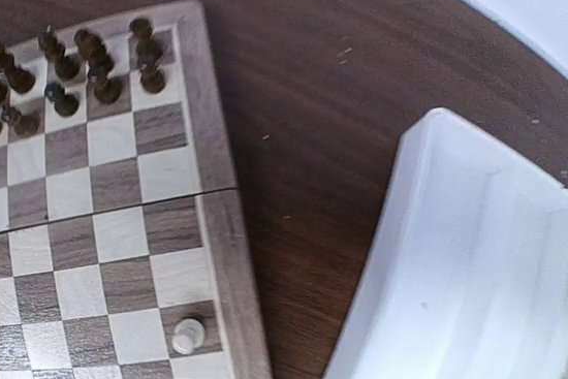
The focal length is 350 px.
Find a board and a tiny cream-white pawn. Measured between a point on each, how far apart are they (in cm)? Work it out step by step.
Board: at (64, 245), depth: about 18.8 cm
Tiny cream-white pawn: at (188, 339), depth: about 17.4 cm
Gap across the image: about 9.0 cm
Depth gap = 18.8 - 17.4 = 1.4 cm
Total distance = sqrt(gap across the image^2 + depth gap^2) = sqrt(9.0^2 + 1.4^2) = 9.1 cm
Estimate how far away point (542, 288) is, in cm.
21.5
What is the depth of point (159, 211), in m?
0.193
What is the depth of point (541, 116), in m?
0.247
